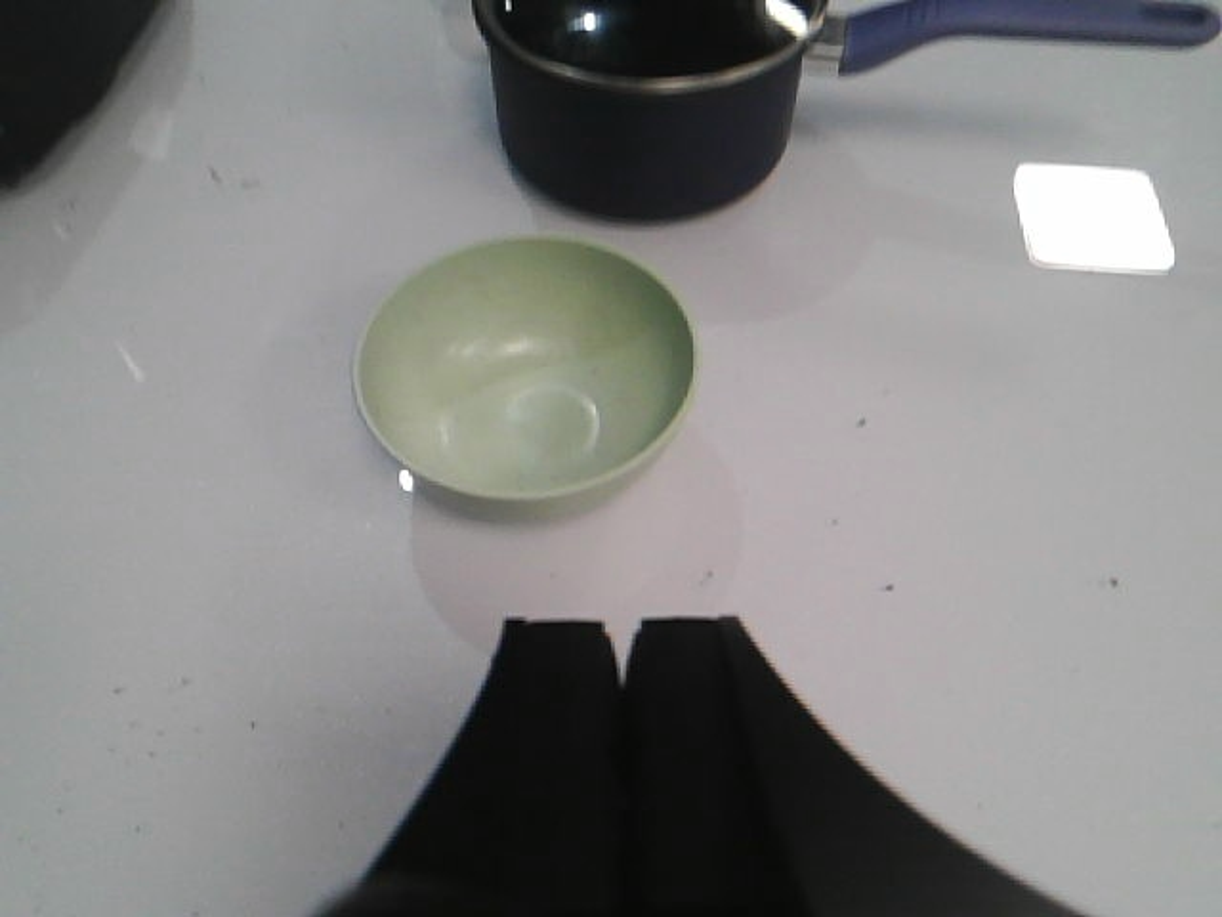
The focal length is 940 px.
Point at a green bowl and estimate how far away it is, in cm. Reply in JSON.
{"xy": [524, 373], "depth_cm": 43.6}
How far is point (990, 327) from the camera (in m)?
0.449
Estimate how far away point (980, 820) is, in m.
0.322
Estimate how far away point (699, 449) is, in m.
0.411
